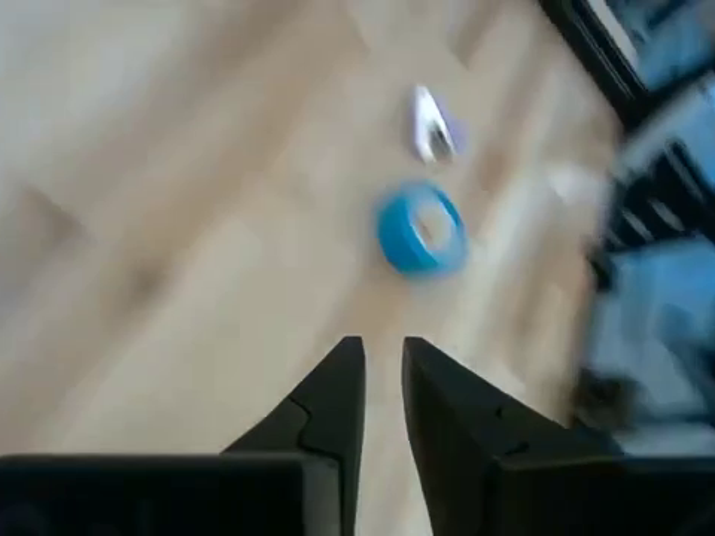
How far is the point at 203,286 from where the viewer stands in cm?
25.2

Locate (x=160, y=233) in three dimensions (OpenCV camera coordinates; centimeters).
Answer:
(-10.2, -1.8, 24.5)

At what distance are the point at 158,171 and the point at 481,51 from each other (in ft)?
1.178

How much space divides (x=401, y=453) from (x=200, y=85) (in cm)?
25.5

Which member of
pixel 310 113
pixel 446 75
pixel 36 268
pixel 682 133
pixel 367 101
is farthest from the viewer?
pixel 682 133

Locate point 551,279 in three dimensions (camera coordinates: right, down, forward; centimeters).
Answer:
(18.1, 1.1, 45.7)

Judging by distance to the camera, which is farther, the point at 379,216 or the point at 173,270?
the point at 379,216

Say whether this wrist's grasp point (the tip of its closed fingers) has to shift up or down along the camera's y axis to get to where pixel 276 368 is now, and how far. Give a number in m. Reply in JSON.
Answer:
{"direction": "down", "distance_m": 0.036}

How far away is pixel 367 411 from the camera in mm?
296

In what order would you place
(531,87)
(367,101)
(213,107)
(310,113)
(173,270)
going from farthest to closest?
(531,87) > (367,101) > (310,113) > (213,107) > (173,270)

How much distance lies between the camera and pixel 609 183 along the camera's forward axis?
22.97 inches

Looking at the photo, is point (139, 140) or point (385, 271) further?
point (385, 271)

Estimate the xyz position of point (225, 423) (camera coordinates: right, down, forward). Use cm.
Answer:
(-6.7, 7.9, 24.2)

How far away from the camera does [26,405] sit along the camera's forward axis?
194 millimetres

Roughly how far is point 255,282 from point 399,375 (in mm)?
116

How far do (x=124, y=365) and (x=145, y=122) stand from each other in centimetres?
12.8

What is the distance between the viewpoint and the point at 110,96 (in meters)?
0.247

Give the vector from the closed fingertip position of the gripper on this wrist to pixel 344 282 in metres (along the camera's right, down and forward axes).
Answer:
(-0.015, -0.011, 0.200)

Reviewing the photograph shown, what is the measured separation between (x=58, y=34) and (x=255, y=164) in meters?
0.118

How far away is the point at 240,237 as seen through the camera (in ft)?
0.894

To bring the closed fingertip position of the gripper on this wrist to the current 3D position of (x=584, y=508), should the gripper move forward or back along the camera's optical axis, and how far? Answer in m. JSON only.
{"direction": "back", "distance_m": 0.067}

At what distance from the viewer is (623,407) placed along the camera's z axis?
15.33 inches

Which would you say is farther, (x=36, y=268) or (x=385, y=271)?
(x=385, y=271)

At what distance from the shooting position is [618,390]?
397mm

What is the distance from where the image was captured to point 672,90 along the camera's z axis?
1.986ft

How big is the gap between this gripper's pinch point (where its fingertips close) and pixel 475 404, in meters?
0.038

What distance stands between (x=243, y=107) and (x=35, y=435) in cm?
20.6
